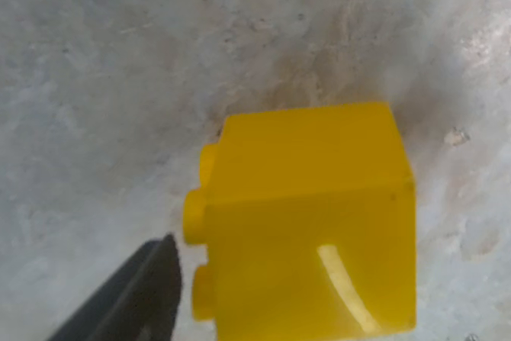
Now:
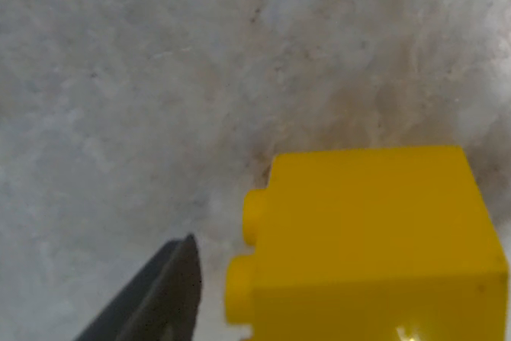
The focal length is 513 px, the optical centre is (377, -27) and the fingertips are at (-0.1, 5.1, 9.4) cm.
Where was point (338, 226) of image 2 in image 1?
[278, 161]
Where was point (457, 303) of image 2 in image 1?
[374, 212]
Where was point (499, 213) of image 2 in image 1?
[423, 159]
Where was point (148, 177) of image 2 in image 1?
[115, 140]
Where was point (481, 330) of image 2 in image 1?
[394, 236]
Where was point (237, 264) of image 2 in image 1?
[192, 195]
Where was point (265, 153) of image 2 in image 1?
[219, 115]
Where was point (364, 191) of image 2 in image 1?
[302, 136]
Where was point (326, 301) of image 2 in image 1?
[266, 216]
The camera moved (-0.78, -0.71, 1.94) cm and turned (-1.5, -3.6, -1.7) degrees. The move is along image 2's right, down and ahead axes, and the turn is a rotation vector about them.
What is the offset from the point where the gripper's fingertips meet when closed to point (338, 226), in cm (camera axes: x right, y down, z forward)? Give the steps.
Match in image 1: (278, 161)
Lens distortion: small
Corrected for the turn = (278, 161) rotated by (1.5, 3.6, 1.7) degrees = (307, 142)
Shift in y = 142 - 226 = -84 px
Pixels from centre = 142 - (-27) = 169 px
Depth = (focal length · move down - pixels from centre · move ahead) / shift = (513 · (-0.71) - 169 · 1.94) / (-84) = (-364.23 - 327.86) / (-84) = -692.09 / (-84) = 8.2 cm
Right of the camera ≈ -0.6 cm
Down from the camera ≈ 3.8 cm
From the fingertips = (right, down, depth) - fingertips = (-0.6, 3.8, 8.2) - (-0.1, 5.1, 9.4) = (-0.5, -1.3, -1.2) cm
Between the fingers? maybe
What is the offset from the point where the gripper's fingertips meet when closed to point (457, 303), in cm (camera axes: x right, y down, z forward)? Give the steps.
Match in image 1: (374, 212)
Lens distortion: small
Corrected for the turn = (374, 212) rotated by (1.5, 3.6, 1.7) degrees = (399, 196)
Shift in y = 196 - 303 = -107 px
Pixels from centre = 196 - (-27) = 223 px
Depth = (focal length · move down - pixels from centre · move ahead) / shift = (513 · (-0.71) - 223 · 1.94) / (-107) = (-364.23 - 432.62) / (-107) = -796.85 / (-107) = 7.4 cm
Right of the camera ≈ 1.2 cm
Down from the camera ≈ 4.5 cm
From the fingertips = (right, down, depth) - fingertips = (1.2, 4.5, 7.4) - (-0.1, 5.1, 9.4) = (1.3, -0.6, -2.0) cm
Between the fingers? maybe
